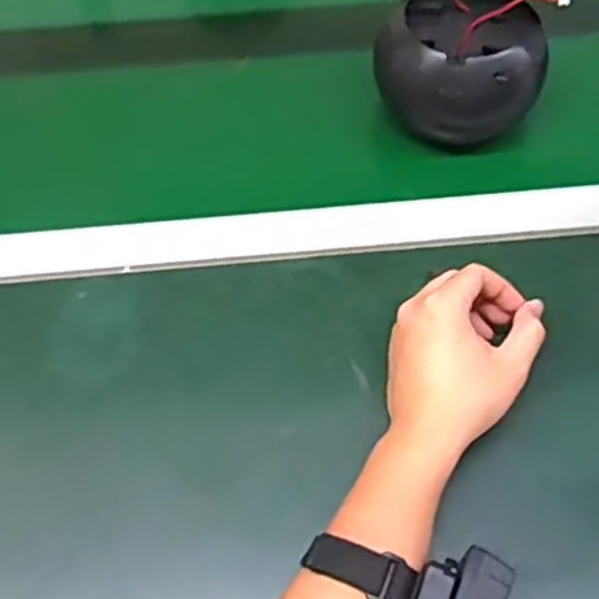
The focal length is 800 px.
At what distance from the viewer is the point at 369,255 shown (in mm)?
606

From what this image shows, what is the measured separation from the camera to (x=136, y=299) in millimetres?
581

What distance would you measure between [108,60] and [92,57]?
16 mm

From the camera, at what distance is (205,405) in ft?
1.743

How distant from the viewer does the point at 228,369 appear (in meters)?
0.545

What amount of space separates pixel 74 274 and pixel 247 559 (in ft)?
0.811

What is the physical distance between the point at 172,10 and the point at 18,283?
0.724 m

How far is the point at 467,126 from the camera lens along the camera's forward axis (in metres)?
0.617

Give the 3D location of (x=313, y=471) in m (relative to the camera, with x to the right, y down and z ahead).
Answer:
(0.009, 0.110, 0.508)

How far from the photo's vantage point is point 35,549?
0.496 metres

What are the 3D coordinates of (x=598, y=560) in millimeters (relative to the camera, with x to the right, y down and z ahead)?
(181, 159, 470)

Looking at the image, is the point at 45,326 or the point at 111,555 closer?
the point at 111,555

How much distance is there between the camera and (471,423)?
18.55 inches

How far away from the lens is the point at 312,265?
0.599m

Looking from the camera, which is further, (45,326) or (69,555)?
(45,326)

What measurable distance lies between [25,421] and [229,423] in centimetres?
14.0

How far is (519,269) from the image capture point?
586mm

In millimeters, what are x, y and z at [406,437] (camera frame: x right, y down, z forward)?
(64, 82, 469)

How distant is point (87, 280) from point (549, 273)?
339mm

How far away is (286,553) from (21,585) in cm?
16.1

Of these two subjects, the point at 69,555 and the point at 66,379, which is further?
the point at 66,379
